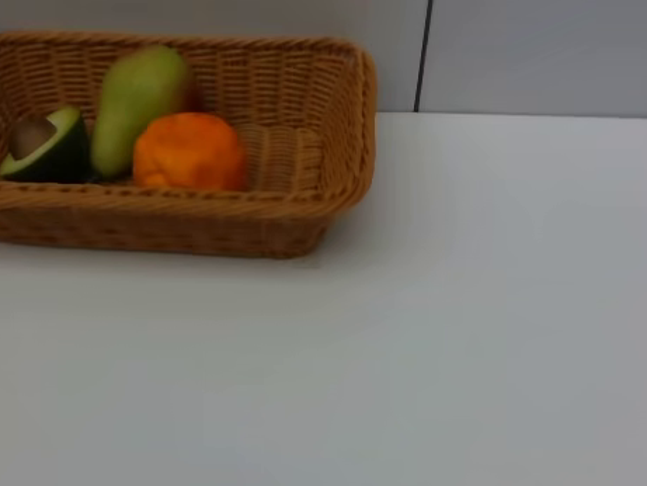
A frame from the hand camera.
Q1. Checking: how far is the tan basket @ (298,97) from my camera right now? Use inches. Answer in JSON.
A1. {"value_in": 24.8}

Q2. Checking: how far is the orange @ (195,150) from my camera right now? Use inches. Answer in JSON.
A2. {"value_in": 20.9}

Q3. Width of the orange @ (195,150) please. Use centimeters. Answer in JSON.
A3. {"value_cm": 7.2}

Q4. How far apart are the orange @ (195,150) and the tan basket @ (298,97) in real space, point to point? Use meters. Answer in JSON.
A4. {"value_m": 0.136}

